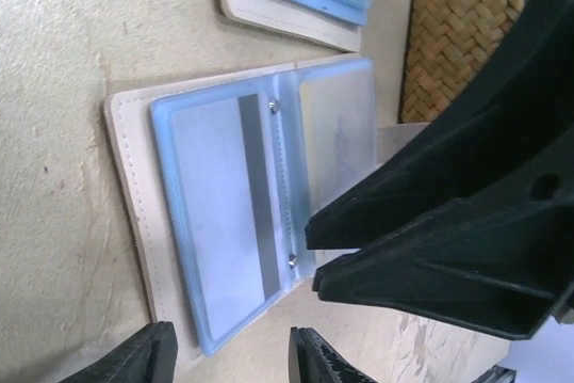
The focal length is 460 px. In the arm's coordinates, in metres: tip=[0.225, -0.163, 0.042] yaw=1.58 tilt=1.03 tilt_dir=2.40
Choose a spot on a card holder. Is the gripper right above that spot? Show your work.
Card holder: at (265, 139)
Going straight down, the gripper lands at: (170, 315)
Offset right in the picture ≈ 0.045 m
Offset up in the picture ≈ 0.066 m
Picture right, in the arm's axes = (cos(yaw), sin(yaw)) = (cos(1.58), sin(1.58)) = (-0.009, 1.000)
Picture up, in the arm's axes = (-sin(yaw), cos(yaw)) = (-1.000, -0.009)
Move = offset right · picture right + offset up · picture up = 0.045 · (-0.009, 1.000) + 0.066 · (-1.000, -0.009) = (-0.066, 0.044) m
Target = tip + move = (0.225, -0.163) + (-0.066, 0.044) = (0.159, -0.119) m
Length of the move = √((-0.066)² + 0.044²) = 0.079 m
Lined up (within 0.02 m)? 0.079 ≥ 0.02, so no
